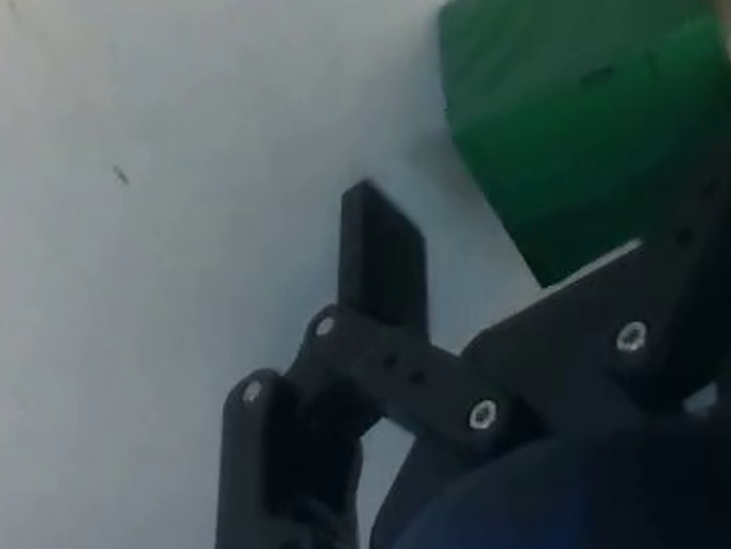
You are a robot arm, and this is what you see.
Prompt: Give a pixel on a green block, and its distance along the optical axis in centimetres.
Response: (x=589, y=111), 21 centimeters

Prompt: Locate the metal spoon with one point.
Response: No metal spoon in this image

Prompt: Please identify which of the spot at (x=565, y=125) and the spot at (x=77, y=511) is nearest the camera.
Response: spot at (x=565, y=125)

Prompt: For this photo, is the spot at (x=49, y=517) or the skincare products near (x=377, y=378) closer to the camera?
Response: Skincare products not visible

